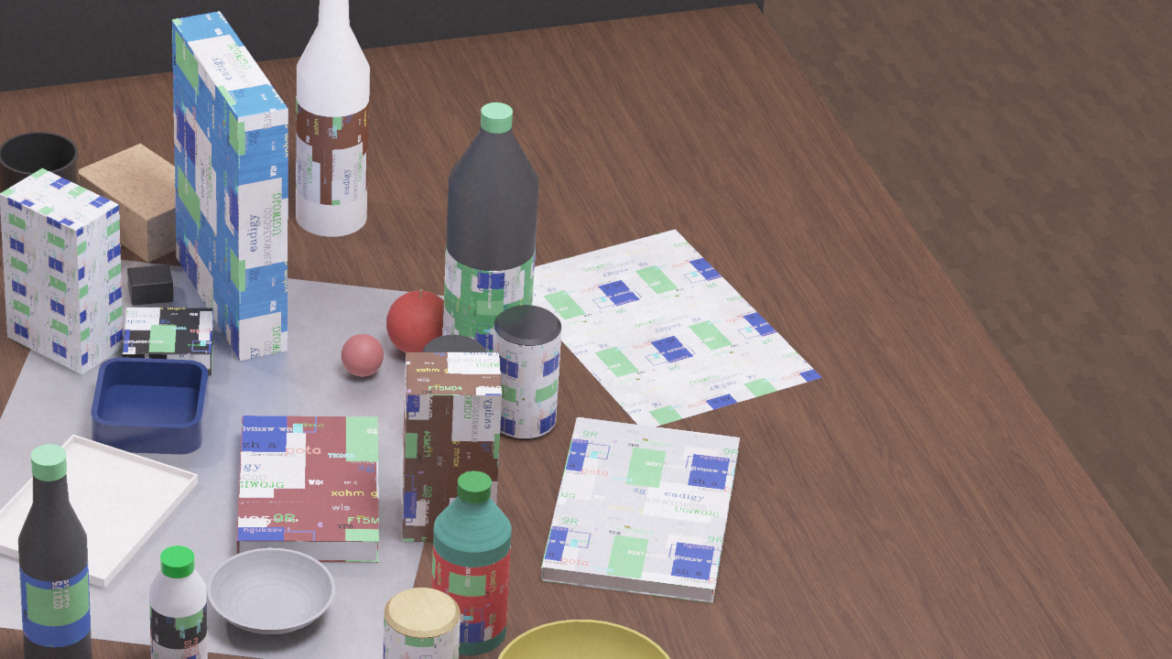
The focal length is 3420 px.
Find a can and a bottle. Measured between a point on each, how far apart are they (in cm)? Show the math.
Can: pixel (527, 370), depth ≈ 330.7 cm
Bottle: pixel (474, 563), depth ≈ 303.2 cm
Gap in the image plane ≈ 17.3 cm
Depth gap = 330.7 − 303.2 = 27.5 cm
Total distance = √(gap in the image plane² + depth gap²) = √(17.3² + 27.5²) = 32.5 cm
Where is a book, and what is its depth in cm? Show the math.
Pixel: (309, 486)
Edges: (239, 488), (377, 489)
Span in the image = √((377 − 239)² + (489 − 488)²) = 138 px
True span ≈ 13.1 cm
Distance from the camera = focal length × true span / span in the image = 3420 × 13.1 / 138 = 324.7 cm
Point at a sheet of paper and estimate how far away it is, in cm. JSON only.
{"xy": [665, 329], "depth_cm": 352.6}
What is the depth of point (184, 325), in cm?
344.0
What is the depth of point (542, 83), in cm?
391.2
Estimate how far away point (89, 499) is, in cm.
324.3
